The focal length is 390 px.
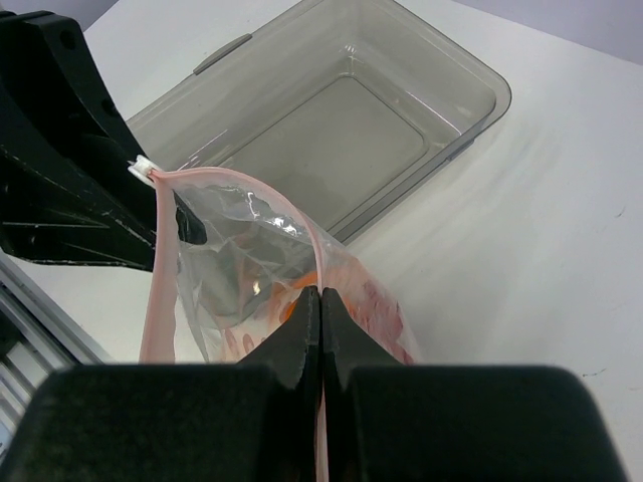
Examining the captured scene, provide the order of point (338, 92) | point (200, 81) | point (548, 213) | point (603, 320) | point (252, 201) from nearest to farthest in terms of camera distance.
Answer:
point (252, 201)
point (603, 320)
point (548, 213)
point (200, 81)
point (338, 92)

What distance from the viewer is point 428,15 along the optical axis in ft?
1.985

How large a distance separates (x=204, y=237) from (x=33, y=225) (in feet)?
0.268

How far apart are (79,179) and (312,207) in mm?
346

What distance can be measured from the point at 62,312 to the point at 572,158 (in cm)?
67.5

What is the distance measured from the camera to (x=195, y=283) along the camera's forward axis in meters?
0.197

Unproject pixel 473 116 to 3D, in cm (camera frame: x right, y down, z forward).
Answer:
(18.6, -16.2, 49.2)

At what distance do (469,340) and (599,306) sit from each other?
14.4 cm

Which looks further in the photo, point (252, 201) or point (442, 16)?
point (442, 16)

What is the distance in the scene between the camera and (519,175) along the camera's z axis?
487 millimetres

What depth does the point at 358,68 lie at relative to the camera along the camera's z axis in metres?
0.573

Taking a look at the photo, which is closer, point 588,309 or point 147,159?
point 147,159

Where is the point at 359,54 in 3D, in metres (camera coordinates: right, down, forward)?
(0.049, -0.278, 0.571)

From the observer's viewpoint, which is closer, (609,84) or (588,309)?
(588,309)

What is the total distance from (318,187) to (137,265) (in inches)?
13.38

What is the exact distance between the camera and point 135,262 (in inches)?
7.74

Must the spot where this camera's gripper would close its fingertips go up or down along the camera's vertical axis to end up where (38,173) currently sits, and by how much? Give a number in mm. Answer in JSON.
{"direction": "up", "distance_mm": 49}

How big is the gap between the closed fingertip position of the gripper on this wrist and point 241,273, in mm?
72

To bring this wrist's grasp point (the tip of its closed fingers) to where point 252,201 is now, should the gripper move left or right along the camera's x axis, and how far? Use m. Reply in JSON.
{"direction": "left", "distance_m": 0.033}

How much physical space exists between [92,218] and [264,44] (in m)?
0.418

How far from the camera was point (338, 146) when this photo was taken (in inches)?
21.05

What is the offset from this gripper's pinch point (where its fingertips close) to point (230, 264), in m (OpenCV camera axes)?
(-0.048, -0.009, 0.056)

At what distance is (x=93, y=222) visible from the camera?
7.31 inches

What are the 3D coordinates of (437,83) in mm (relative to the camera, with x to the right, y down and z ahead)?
(147, -213, 515)

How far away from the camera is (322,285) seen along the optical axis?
14.0cm

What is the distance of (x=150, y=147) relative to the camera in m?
0.514

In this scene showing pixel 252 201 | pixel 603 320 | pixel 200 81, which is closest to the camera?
pixel 252 201
